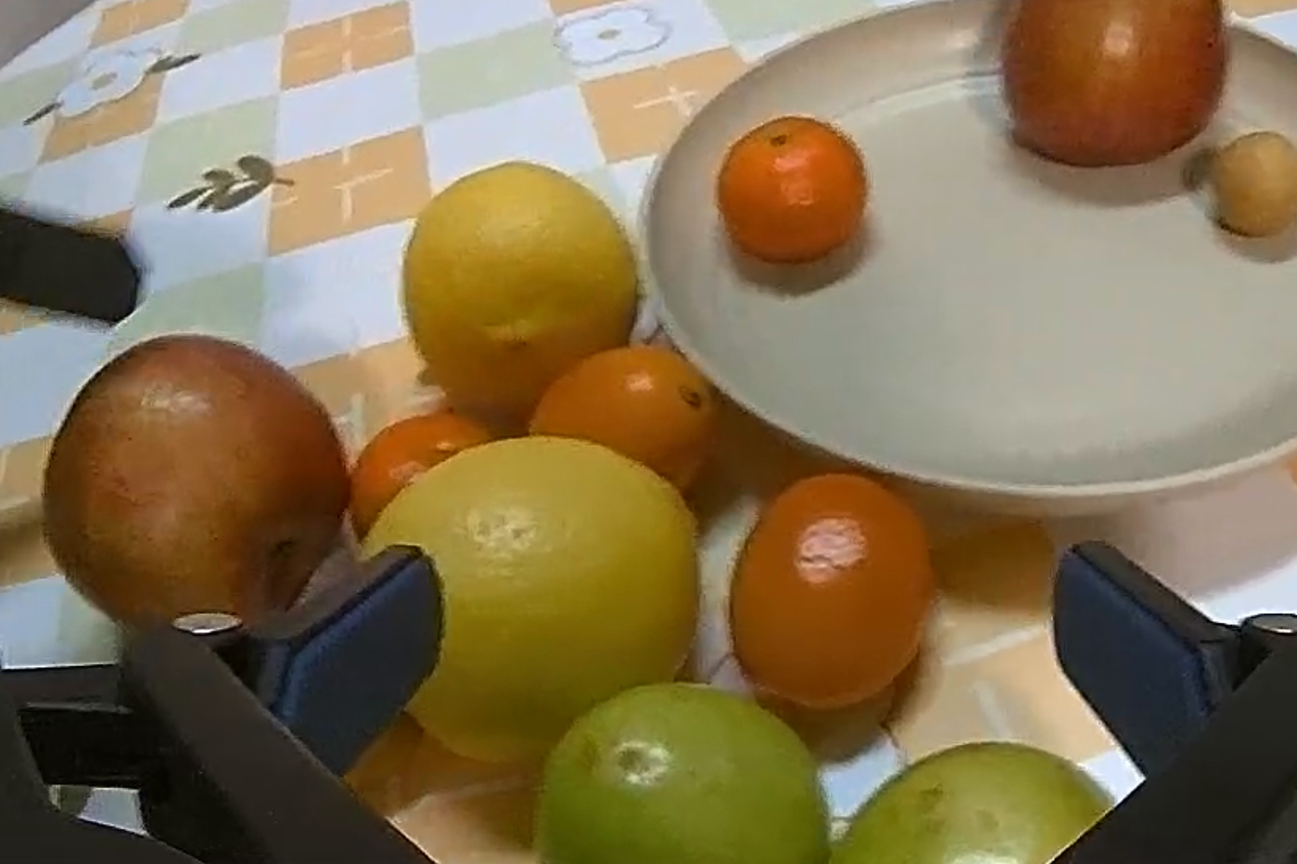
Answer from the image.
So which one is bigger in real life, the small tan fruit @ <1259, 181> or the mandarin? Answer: the mandarin
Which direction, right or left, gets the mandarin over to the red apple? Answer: right
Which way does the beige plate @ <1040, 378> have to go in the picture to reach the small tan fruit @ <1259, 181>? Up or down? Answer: up
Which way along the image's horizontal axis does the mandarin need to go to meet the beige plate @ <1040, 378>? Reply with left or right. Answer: right
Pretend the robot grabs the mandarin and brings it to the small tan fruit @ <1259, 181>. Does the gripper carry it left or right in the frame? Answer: right
